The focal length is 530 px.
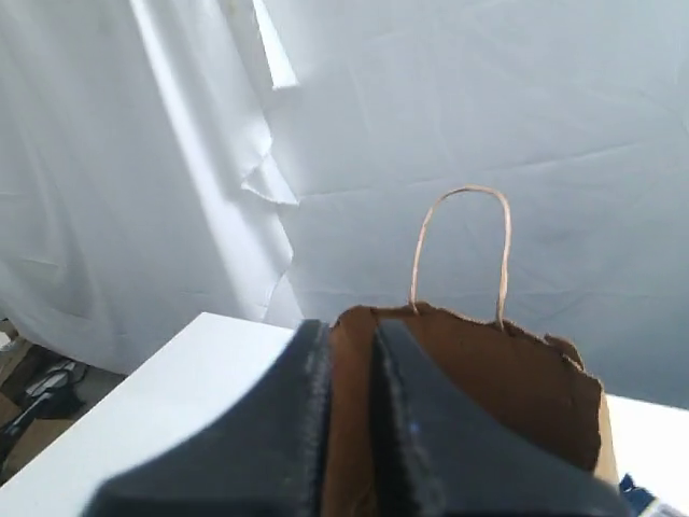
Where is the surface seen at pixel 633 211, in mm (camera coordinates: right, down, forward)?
(431, -37, 796)

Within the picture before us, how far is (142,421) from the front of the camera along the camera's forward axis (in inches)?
30.14

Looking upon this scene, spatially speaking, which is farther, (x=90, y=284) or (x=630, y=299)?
(x=90, y=284)

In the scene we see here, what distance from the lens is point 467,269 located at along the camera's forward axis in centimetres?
99.4

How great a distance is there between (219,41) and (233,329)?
0.515m

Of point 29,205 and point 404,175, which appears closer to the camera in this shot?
point 404,175

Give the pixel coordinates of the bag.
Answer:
(518,410)

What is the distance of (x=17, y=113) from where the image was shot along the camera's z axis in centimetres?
135.6

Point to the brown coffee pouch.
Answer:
(351,431)

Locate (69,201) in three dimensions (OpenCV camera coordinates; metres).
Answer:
(-0.741, -0.094, 1.448)

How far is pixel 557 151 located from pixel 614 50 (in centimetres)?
15.8

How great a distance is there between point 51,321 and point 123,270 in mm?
613

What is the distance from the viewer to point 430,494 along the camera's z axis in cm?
5.4

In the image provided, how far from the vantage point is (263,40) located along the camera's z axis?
91.3 cm

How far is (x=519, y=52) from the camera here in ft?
2.499

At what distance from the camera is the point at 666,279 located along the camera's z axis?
2.684 ft

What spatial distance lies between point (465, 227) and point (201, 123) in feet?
1.819

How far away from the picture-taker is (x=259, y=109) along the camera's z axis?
3.419 feet

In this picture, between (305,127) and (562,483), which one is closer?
(562,483)
